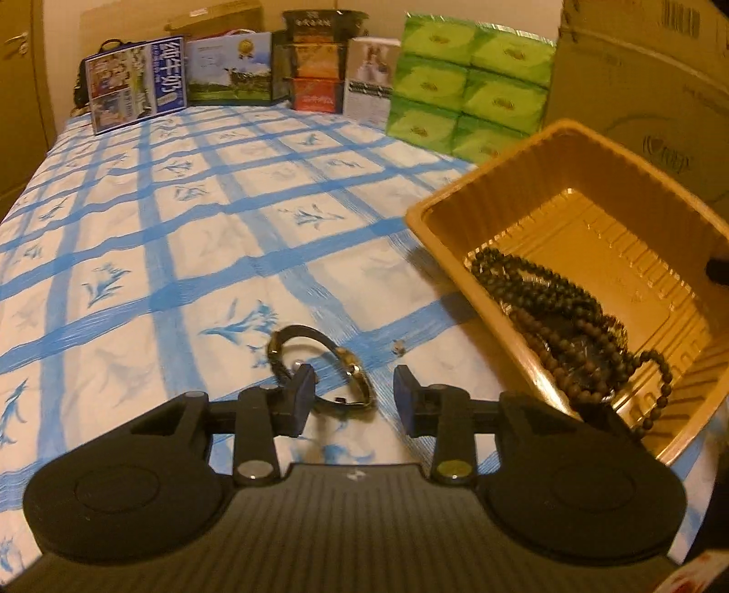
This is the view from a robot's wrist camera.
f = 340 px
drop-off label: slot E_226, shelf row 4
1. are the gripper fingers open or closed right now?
The gripper fingers are open.
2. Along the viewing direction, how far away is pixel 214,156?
46.4 cm
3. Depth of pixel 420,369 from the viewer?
21.1 cm
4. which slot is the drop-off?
The drop-off is slot E_226.
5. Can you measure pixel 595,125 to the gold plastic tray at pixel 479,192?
24.7 cm
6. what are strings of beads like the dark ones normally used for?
They're normally worn as jewellery, such as bracelets or necklaces.
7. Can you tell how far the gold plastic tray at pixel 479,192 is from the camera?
27.5 cm
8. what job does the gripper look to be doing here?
It looks to be picking up the dark band-like loop from the table, perhaps to put it in the tray.
